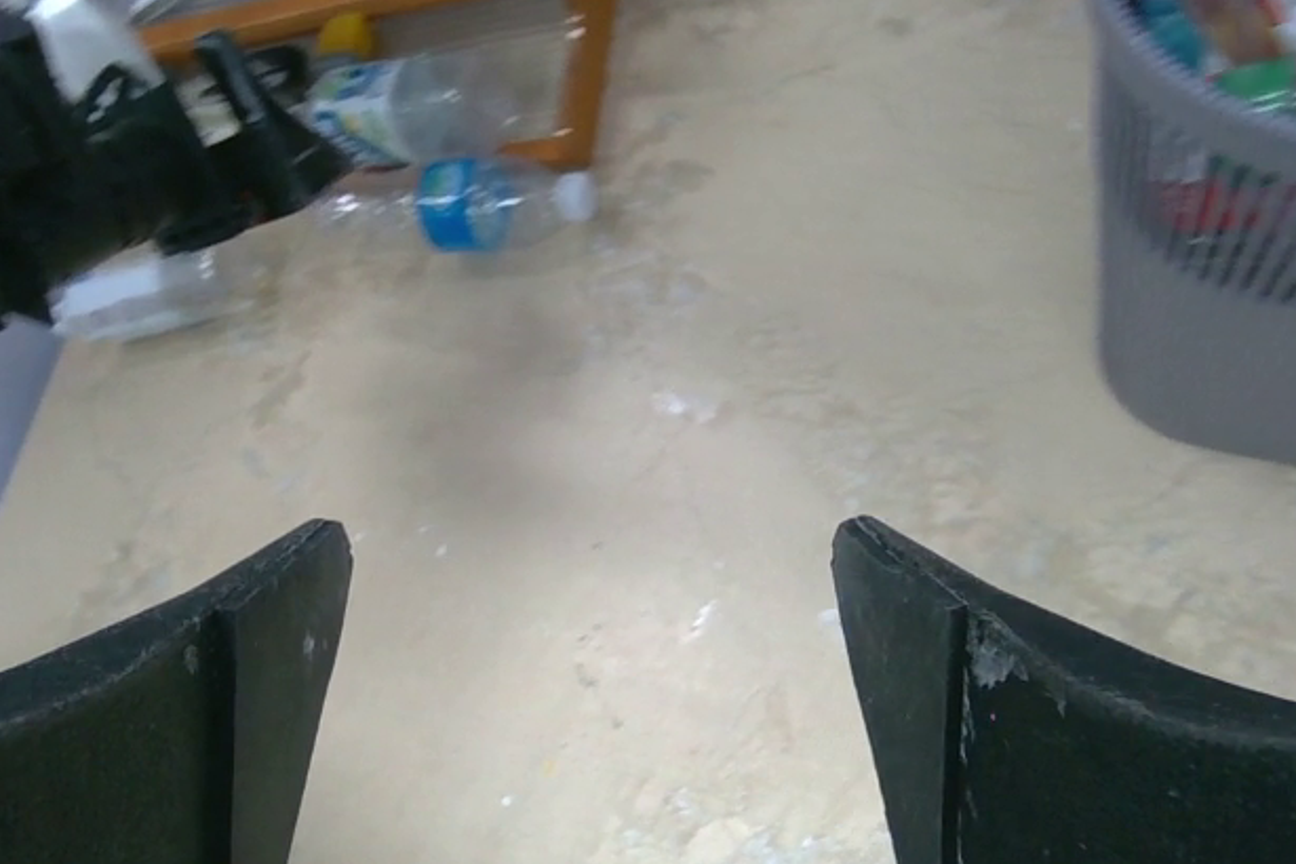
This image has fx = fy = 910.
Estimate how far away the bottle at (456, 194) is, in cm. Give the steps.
Physical size ~ 6.3 cm
Opposite edges: (456, 159), (456, 251)
Apparent size = 251 - 159 = 92 px
Distance = focal length * physical size / apparent size = 910 * 6.3 / 92 = 62.3 cm
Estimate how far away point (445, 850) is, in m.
0.549
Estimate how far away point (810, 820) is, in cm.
47.3
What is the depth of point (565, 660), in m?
0.553
